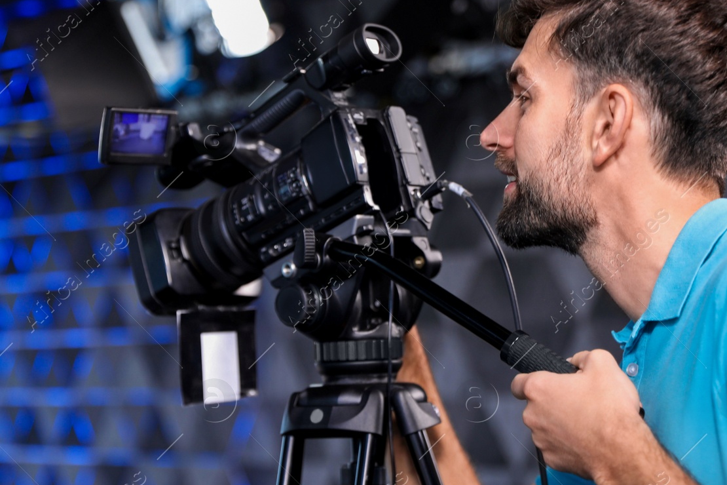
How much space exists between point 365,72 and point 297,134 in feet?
6.55

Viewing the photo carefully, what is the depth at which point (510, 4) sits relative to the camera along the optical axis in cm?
113

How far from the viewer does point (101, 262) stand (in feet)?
11.0

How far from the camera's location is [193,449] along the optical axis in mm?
3196

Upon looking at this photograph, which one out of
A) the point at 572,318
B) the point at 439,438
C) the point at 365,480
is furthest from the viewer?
the point at 572,318

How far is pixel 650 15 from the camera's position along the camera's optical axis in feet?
3.18

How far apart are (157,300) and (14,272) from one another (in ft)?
9.16

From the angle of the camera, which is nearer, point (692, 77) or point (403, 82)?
point (692, 77)

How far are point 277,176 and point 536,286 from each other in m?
1.58

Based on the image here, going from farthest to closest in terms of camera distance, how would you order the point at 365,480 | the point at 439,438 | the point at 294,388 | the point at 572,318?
the point at 294,388 → the point at 572,318 → the point at 439,438 → the point at 365,480

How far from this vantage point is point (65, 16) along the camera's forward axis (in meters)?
3.12

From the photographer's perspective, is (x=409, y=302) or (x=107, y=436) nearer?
(x=409, y=302)

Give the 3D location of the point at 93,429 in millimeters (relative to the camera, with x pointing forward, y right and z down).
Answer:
(3403, -1201, 833)

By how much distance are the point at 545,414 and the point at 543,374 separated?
43mm

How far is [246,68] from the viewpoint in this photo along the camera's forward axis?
2.76 meters

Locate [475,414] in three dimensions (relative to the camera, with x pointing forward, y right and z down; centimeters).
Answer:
(259, 37, 58)

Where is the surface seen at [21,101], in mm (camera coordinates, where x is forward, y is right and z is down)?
(3590, -1588, -654)

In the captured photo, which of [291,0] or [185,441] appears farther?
[185,441]

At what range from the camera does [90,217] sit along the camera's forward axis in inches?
134

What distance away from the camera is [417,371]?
114 centimetres

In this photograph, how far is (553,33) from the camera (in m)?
1.03

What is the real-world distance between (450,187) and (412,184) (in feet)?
0.17

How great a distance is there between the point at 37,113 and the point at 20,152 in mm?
217
